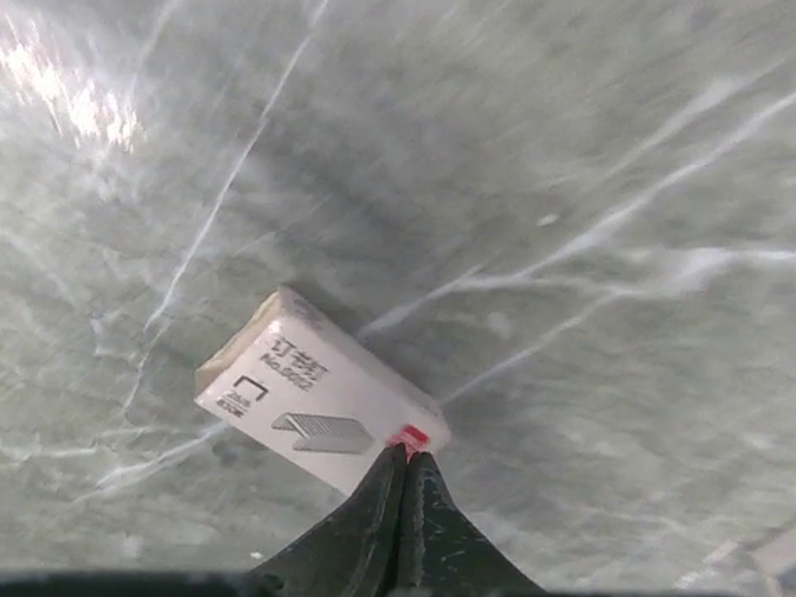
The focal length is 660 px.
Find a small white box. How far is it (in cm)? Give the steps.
Position in the image: (291, 380)
Edges: (284, 455), (365, 350)
Apparent size = sqrt((365 - 284)^2 + (455 - 350)^2) = 133 px
Real size: about 3.2 cm
Distance from the camera = focal length * real size / apparent size = 660 * 3.2 / 133 = 15.9 cm
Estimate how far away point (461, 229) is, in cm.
15.4
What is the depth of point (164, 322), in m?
0.150
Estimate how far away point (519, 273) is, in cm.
16.4
